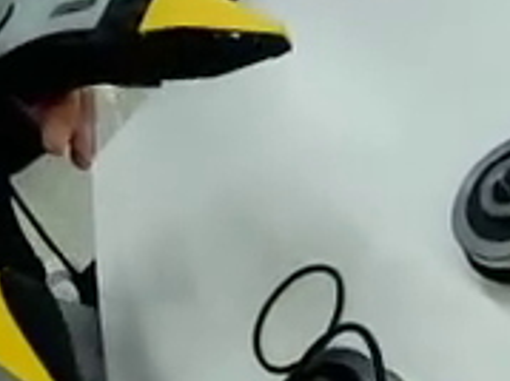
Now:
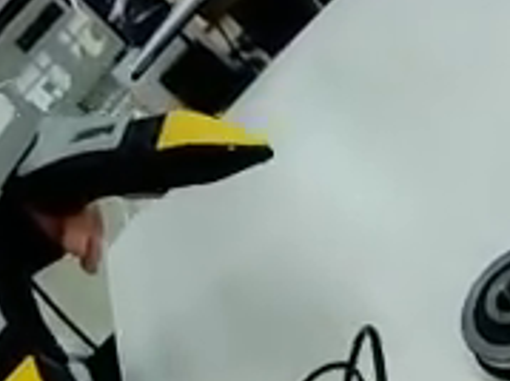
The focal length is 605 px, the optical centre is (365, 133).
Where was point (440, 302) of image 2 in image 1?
[433, 204]
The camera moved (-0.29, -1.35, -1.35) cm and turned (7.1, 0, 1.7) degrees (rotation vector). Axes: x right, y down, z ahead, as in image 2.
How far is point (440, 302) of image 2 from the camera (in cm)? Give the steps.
Match in image 1: (433, 204)
Lens distortion: too large to triangulate
Depth by eye ≈ 21.8 cm
